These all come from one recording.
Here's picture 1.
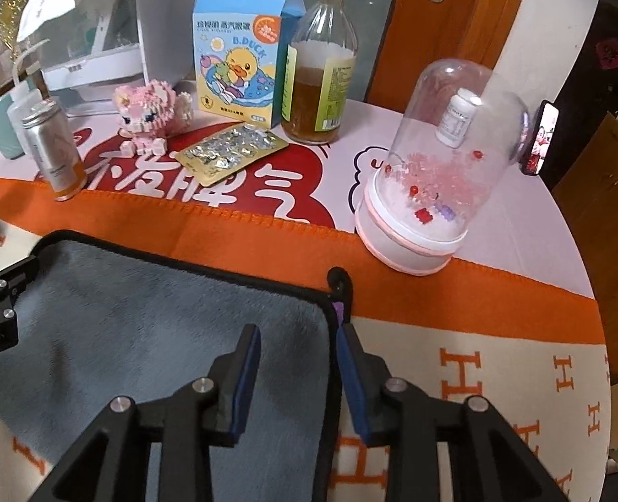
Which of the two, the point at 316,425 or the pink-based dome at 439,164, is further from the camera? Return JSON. {"result": "pink-based dome at 439,164"}
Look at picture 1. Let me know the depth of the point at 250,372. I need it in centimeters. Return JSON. {"result_cm": 9}
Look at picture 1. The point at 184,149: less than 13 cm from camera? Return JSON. {"result": false}
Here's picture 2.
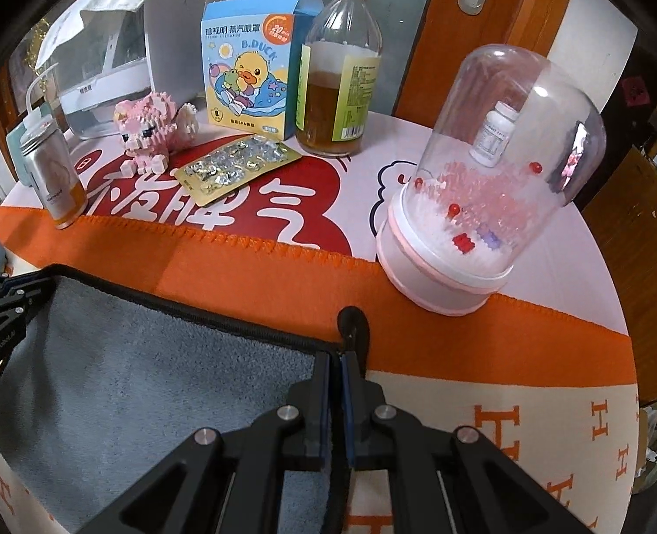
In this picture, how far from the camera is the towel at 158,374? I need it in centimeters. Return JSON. {"result_cm": 11}
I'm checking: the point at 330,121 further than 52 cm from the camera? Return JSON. {"result": false}
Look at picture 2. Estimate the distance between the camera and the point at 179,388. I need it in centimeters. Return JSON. {"result_cm": 11}
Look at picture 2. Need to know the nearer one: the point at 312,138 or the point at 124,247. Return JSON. {"result": "point at 124,247"}
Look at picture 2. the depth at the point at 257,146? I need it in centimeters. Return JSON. {"result_cm": 25}
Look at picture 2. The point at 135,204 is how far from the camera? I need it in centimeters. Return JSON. {"result_cm": 20}
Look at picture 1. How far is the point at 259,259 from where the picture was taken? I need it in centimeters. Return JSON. {"result_cm": 22}
